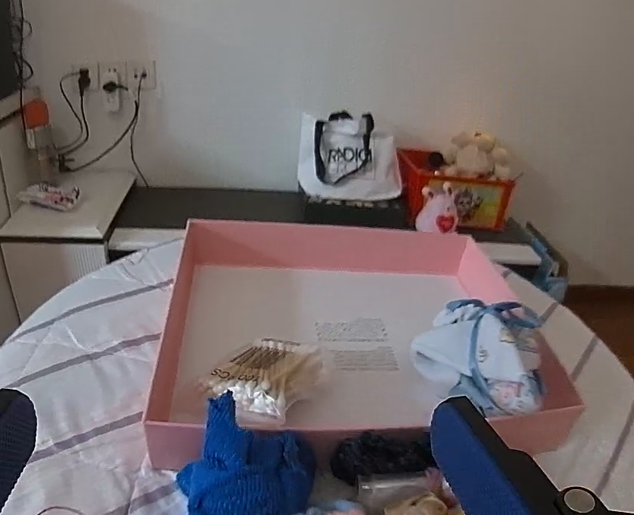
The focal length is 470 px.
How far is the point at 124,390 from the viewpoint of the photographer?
0.291 meters

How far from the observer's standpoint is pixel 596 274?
2025 mm

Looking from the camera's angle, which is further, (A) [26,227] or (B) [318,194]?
(B) [318,194]

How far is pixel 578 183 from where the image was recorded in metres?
1.756

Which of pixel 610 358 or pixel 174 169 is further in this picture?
pixel 174 169

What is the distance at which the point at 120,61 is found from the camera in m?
1.272

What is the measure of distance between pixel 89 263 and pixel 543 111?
1.635 metres

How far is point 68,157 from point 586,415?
1.544 metres

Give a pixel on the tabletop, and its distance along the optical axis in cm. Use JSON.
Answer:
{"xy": [93, 400], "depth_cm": 27.8}

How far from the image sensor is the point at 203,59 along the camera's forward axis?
132.2cm

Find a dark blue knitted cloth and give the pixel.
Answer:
(241, 478)

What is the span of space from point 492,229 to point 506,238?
0.186ft

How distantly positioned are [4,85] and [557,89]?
1.877 m

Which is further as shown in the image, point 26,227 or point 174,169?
point 174,169

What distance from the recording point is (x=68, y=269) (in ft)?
3.848

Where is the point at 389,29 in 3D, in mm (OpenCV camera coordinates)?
(253, -714, 1369)

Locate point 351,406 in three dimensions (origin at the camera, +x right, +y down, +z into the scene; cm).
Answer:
(2.5, 10.0, 30.9)

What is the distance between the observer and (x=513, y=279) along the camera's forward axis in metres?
0.492

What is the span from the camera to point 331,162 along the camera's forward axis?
1397 mm
